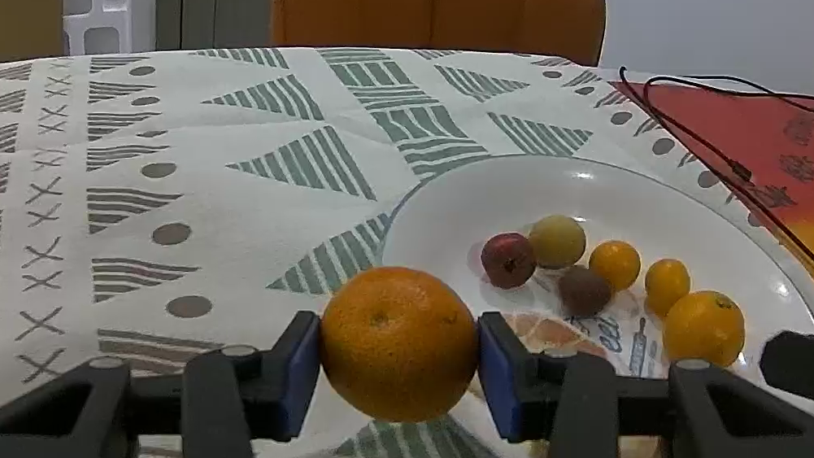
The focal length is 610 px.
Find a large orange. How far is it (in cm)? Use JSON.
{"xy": [397, 330], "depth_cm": 12.9}
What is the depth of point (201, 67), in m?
0.409
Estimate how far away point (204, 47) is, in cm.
158.3
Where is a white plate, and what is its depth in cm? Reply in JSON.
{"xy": [441, 224], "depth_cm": 26.2}
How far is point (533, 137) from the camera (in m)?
0.399
